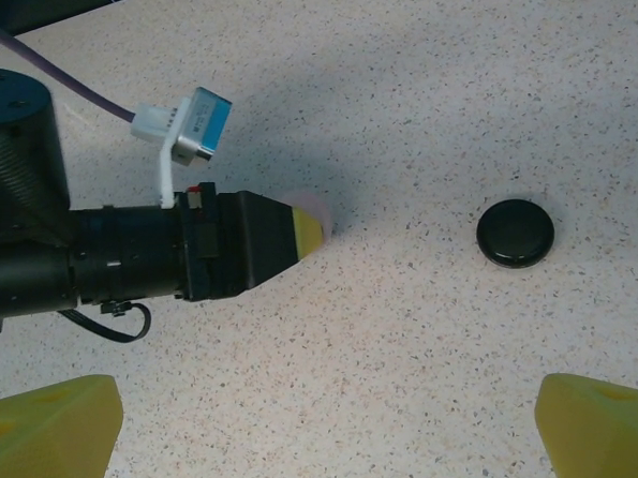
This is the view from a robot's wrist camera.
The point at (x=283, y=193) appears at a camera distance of 387 millimeters.
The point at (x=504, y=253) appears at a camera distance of 280 millimeters.
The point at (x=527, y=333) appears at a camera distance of 275 millimeters.
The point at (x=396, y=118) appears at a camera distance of 369 millimeters.
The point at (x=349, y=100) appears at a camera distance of 395 millimeters.
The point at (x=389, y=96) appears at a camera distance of 379 millimeters.
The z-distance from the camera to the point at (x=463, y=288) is 300 millimeters.
